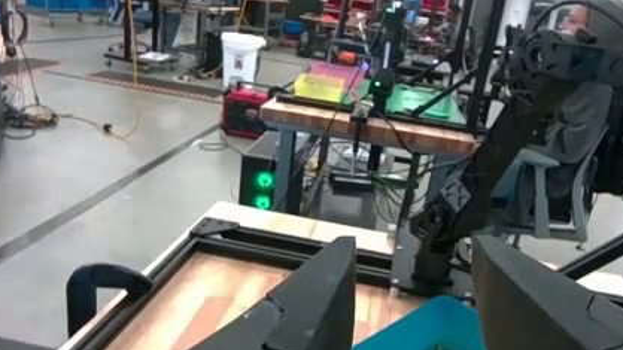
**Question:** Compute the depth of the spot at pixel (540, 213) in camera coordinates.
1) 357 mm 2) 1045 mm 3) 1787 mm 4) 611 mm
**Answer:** 3

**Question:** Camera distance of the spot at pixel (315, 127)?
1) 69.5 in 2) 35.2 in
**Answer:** 1

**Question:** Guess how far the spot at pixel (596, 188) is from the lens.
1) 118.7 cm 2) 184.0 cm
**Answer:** 2

